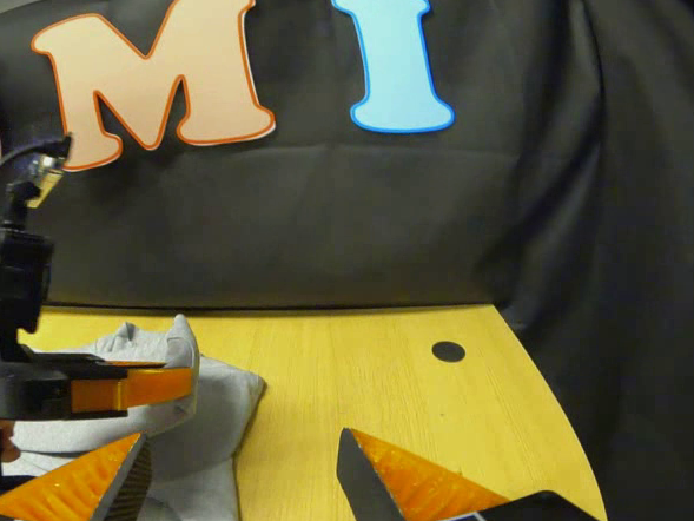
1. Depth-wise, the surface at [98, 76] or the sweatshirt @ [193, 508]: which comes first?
the sweatshirt @ [193, 508]
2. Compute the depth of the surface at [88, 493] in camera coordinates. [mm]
74 mm
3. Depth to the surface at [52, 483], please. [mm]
71 mm
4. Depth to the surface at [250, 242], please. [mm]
605 mm
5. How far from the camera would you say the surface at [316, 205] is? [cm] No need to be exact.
60 cm
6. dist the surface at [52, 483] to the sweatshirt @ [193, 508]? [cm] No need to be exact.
27 cm
